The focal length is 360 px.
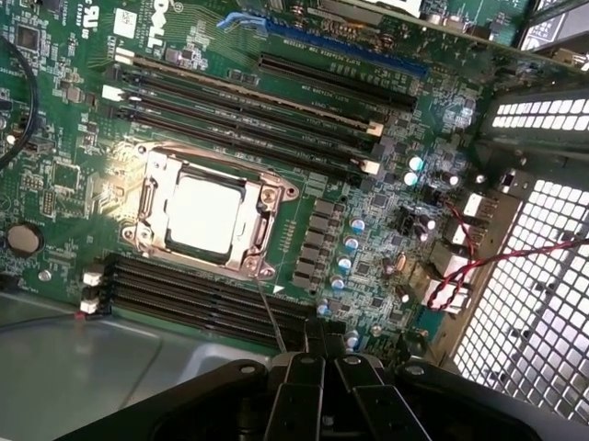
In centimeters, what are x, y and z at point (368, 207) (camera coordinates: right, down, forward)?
(4.6, -1.1, 22.4)

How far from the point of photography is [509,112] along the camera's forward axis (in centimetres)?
18.1

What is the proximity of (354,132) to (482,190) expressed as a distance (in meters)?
0.083

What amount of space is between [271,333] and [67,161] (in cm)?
17.2

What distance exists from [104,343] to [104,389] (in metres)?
0.039

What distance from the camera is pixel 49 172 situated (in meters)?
0.226

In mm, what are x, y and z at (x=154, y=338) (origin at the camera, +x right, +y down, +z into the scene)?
(-95, 78, 245)

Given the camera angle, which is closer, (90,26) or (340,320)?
(90,26)

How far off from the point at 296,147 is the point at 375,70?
6.1cm

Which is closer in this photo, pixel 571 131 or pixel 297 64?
pixel 571 131

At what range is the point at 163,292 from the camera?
24.5 cm

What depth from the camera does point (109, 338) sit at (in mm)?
233

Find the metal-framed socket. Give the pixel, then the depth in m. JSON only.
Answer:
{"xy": [151, 197], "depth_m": 0.221}

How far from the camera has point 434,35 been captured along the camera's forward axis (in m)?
0.138

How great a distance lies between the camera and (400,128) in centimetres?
21.1

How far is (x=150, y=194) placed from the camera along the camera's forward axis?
8.68 inches

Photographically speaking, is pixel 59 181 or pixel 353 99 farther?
pixel 59 181

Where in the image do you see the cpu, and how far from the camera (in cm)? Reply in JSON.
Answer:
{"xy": [209, 214], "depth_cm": 22.1}

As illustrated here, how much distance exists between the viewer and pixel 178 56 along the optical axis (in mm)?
203
